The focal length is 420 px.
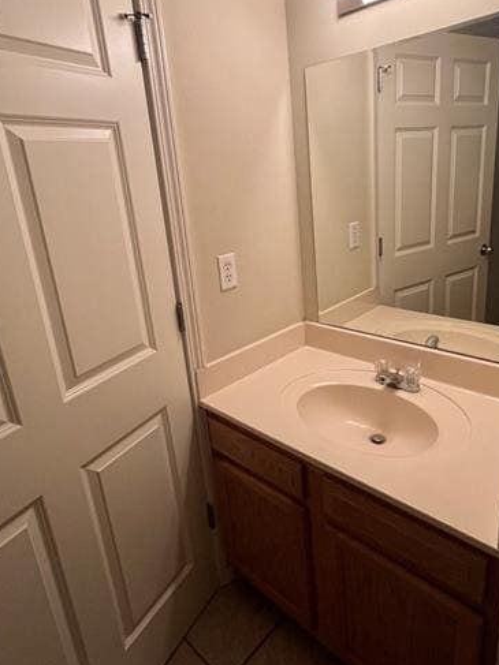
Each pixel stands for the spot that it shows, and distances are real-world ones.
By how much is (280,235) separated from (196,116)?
49 cm

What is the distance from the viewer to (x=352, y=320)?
150 cm

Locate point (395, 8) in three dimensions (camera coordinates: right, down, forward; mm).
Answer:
(403, -893, 1048)

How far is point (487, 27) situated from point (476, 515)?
1128mm

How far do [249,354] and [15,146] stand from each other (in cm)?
89

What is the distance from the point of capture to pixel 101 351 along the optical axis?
3.38ft

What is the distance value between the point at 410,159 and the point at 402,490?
3.16 feet

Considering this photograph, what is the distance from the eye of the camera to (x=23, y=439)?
90 cm

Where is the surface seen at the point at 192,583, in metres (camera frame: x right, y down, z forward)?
(-0.18, 0.81, 1.47)

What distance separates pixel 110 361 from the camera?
106 centimetres

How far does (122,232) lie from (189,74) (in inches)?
19.3

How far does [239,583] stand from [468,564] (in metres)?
1.04

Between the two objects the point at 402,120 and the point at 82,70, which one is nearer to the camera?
the point at 82,70

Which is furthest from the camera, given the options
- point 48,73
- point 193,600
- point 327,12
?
point 193,600

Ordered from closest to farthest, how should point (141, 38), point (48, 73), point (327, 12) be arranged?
1. point (48, 73)
2. point (141, 38)
3. point (327, 12)

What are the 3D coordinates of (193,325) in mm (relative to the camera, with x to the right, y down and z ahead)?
(-162, -29, 1263)

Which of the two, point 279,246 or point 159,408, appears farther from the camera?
point 279,246

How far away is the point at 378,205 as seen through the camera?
53.1 inches

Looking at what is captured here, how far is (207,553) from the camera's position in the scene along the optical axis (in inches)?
59.9

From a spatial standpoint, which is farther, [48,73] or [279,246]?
[279,246]

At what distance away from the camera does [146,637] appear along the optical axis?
131 centimetres

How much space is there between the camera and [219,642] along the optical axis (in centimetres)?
145

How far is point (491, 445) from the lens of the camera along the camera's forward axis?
992mm
